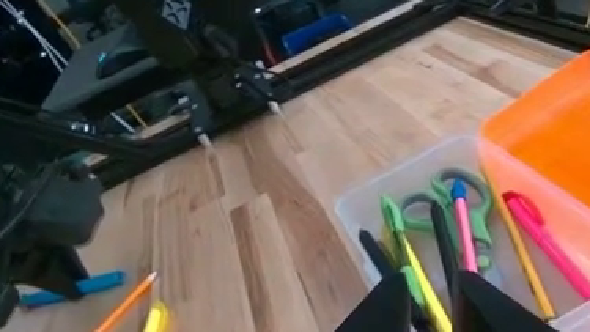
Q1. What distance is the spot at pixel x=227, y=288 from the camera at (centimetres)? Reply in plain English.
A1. In camera coordinates, the spot at pixel x=227, y=288 has a depth of 44cm.

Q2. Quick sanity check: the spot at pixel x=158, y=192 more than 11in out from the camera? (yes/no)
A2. Yes.

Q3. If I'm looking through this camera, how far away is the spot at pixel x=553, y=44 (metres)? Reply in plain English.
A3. The z-distance from the camera to the spot at pixel x=553, y=44 is 0.56m.

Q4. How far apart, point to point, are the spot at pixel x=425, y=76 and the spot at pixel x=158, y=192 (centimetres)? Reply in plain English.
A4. The Euclidean distance from the spot at pixel x=425, y=76 to the spot at pixel x=158, y=192 measures 36cm.

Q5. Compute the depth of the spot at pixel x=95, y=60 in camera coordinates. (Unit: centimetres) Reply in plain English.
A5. From the lens, the spot at pixel x=95, y=60 is about 127cm away.

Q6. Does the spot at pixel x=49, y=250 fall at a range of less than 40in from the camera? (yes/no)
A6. Yes.

